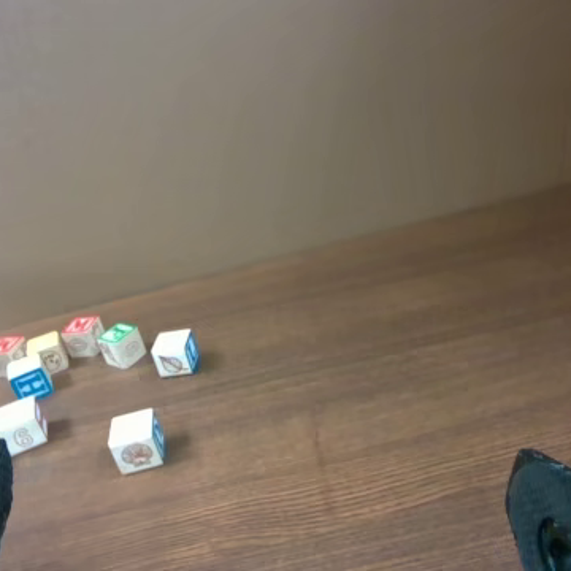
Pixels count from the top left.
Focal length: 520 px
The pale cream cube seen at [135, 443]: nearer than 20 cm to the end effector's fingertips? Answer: no
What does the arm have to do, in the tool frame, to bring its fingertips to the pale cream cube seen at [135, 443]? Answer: left by 8.5 cm, down by 17.1 cm, forward by 19.9 cm
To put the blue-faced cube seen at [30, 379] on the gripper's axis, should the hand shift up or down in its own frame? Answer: down
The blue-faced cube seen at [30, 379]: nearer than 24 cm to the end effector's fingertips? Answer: no
